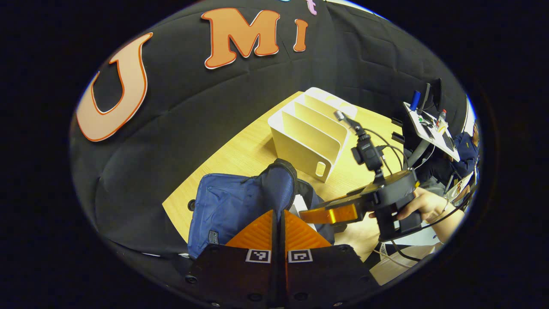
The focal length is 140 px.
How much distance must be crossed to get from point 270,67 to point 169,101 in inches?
19.36

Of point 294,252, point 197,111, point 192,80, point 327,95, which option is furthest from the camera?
point 327,95

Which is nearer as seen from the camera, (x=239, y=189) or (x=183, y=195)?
(x=239, y=189)

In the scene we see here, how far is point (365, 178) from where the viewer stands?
1.428 ft

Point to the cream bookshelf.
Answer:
(311, 137)

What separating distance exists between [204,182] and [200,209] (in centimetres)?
9.7

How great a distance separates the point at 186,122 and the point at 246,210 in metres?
0.376

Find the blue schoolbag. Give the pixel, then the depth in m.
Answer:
(231, 206), 0.353 m

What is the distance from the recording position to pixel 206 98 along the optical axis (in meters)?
0.392

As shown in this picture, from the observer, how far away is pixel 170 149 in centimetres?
38.3

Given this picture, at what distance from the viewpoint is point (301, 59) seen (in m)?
0.656

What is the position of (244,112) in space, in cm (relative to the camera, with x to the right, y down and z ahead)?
(-13.8, -24.2, 61.1)

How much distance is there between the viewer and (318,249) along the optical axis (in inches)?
2.57

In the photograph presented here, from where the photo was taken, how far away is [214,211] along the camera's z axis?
0.339m

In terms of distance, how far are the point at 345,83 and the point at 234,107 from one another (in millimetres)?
1200

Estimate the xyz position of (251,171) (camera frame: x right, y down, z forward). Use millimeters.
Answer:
(-87, 62, 532)

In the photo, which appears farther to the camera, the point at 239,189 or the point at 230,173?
the point at 230,173

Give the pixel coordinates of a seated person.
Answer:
(465, 148)

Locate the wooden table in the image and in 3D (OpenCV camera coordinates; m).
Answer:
(240, 158), at (-0.141, 0.007, 0.577)

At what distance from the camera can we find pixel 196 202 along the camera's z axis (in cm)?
34.4

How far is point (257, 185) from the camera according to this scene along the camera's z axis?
0.392 metres
